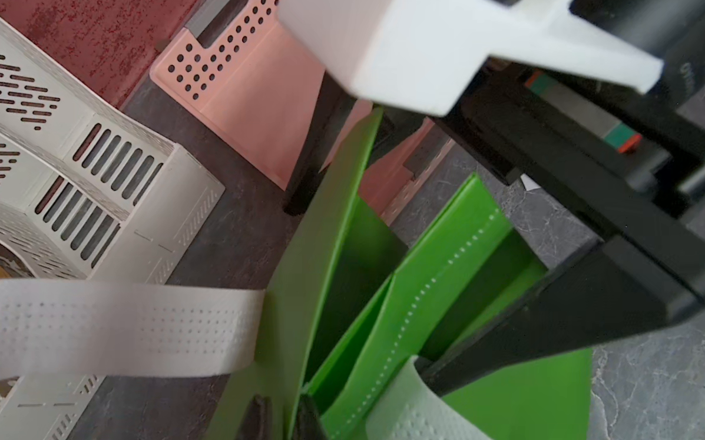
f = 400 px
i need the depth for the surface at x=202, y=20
39.7 cm

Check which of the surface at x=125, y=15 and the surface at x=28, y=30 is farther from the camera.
the surface at x=125, y=15

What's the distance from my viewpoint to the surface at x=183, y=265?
39.2 cm

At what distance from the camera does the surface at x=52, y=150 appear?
45.6 cm

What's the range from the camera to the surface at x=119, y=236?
31.3 cm

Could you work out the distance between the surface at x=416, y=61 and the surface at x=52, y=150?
56.3 cm

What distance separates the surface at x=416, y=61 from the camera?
6.9 cm

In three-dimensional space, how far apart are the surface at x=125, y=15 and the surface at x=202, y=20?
17.3 cm

